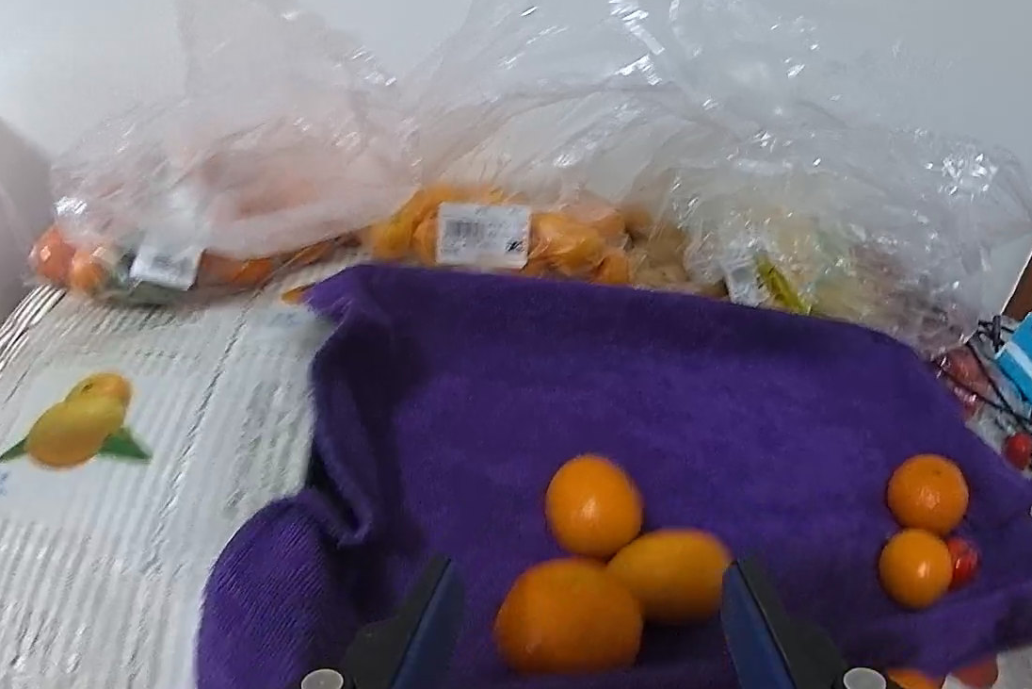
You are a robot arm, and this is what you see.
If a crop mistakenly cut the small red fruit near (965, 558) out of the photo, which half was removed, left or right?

Right.

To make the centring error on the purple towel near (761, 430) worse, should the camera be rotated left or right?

Left.

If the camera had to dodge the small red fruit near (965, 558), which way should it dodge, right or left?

Left.

